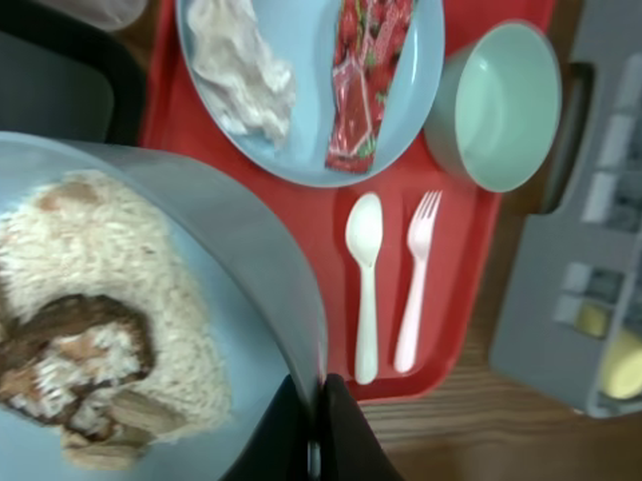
Checking: how far is the point at (314,59) from my camera right now, in mm?
Answer:
From the viewpoint of this photo, the point at (314,59) is 280 mm away.
Determine whether the point at (66,255) is located at a distance greater than 51 mm from the camera. Answer yes or no.
Answer:
yes
Can you tell me whether the point at (523,239) or the point at (220,433) is closer to the camera?
Answer:
In the comparison between the point at (523,239) and the point at (220,433), the closer to the camera is the point at (220,433).
How far is the point at (611,273) from where the picture was taken, in mm?
Answer:
From where the picture was taken, the point at (611,273) is about 372 mm away.
